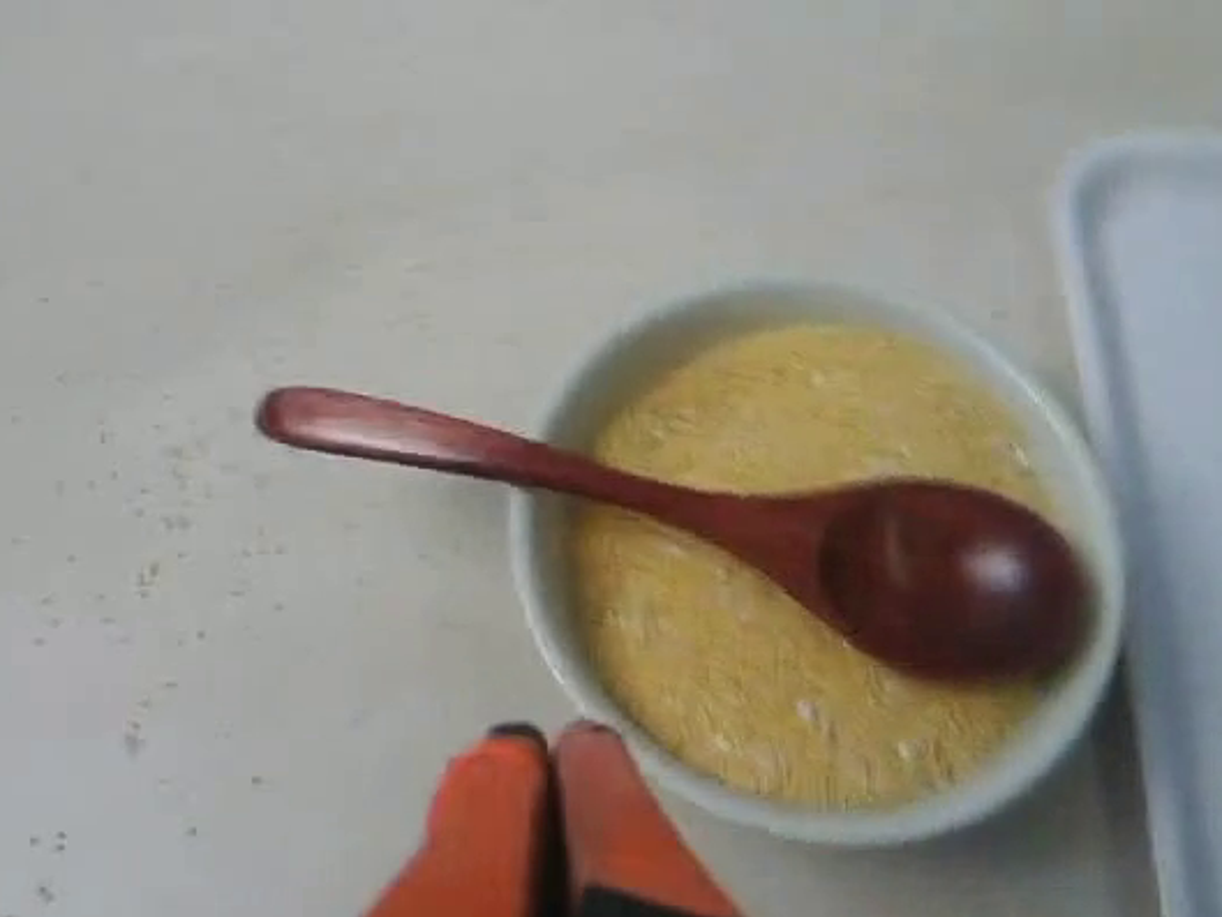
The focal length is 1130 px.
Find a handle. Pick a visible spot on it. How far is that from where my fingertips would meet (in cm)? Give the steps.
Where the fingertips would meet: pixel (560, 806), depth ≈ 12.0 cm
Handle: pixel (329, 421), depth ≈ 25.3 cm
Ahead = object depth - fingertip depth = 25.3 - 12.0 = 13.3 cm
Right of the fingertips ≈ -5.0 cm
Down from the fingertips ≈ -5.0 cm
Straight-line distance = √(ahead² + right² + down²) = √(13.3² + (-5.0)² + (-5.0)²) = 15.1 cm
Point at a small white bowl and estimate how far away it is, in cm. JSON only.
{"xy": [682, 329], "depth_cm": 27.0}
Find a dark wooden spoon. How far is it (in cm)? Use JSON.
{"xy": [945, 578], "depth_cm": 22.5}
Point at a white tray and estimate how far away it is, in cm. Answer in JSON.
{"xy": [1172, 220], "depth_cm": 33.2}
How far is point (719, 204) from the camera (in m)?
0.344
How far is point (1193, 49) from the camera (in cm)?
36.0
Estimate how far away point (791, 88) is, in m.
0.361
